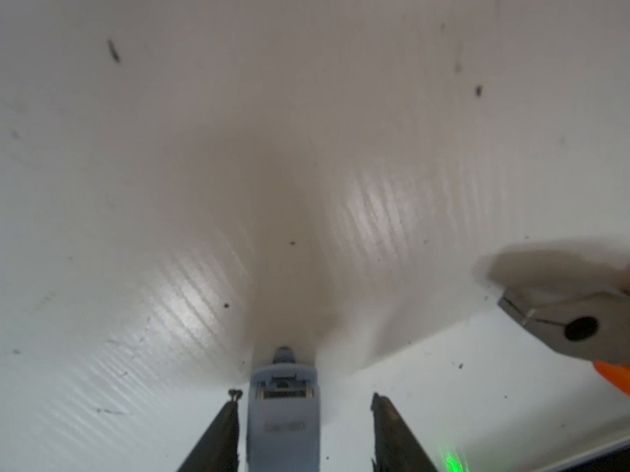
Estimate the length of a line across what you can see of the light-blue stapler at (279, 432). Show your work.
Real size ≈ 2.2 cm
Edge pixels: (246, 432), (319, 432)
Apparent size = 319 - 246 = 73 px
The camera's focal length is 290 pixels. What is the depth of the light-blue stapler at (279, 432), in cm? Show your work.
Distance from the camera = focal length × real size / apparent size = 290 × 2.2 / 73 = 8.7 cm
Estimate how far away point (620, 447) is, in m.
0.153
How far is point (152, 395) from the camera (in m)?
0.106
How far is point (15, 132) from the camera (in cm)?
6.7
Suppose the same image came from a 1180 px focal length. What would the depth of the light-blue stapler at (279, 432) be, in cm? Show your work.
Distance from the camera = focal length × real size / apparent size = 1180 × 2.2 / 73 = 35.6 cm
